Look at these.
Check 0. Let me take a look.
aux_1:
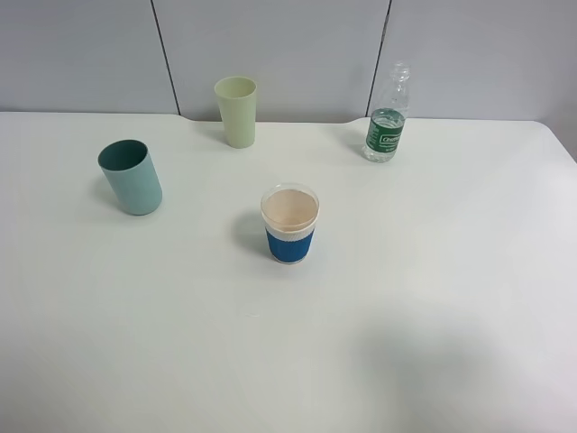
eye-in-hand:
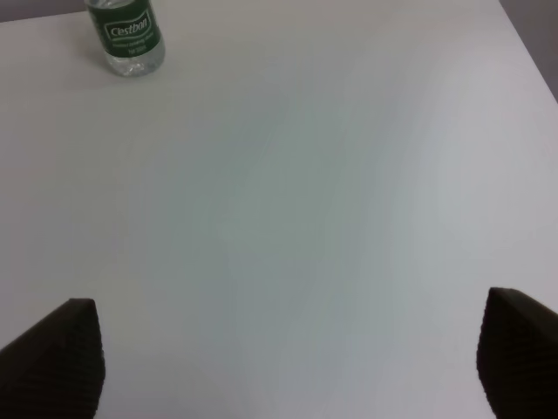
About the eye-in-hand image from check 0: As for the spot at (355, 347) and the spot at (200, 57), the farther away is the spot at (200, 57).
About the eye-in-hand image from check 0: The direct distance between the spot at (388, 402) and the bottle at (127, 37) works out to 14 inches.
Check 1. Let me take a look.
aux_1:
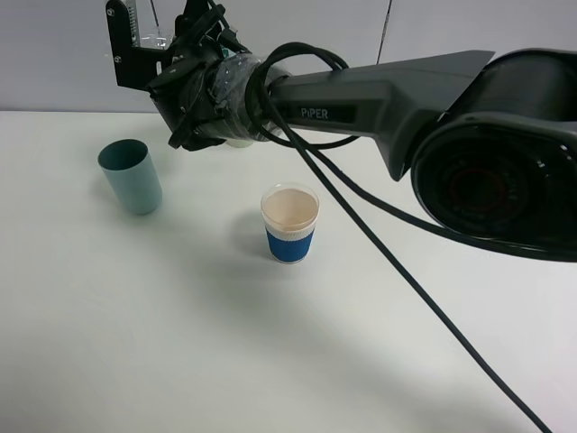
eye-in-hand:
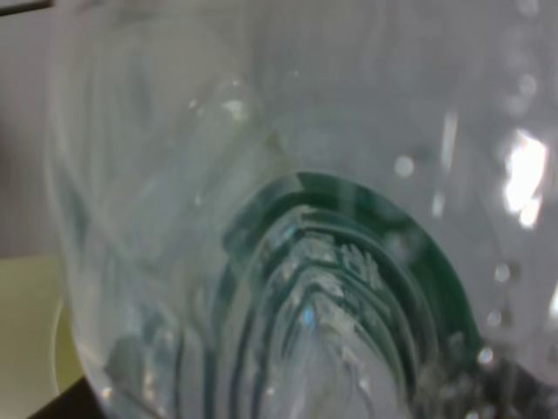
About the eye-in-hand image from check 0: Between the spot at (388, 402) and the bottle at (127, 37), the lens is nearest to the spot at (388, 402).
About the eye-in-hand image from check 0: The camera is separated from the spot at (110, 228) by 15 inches.
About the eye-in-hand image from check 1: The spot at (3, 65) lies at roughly 12 inches from the camera.
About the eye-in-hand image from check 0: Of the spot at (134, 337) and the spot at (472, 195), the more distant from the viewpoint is the spot at (472, 195).
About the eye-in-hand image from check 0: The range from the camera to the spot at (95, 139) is 18 inches.
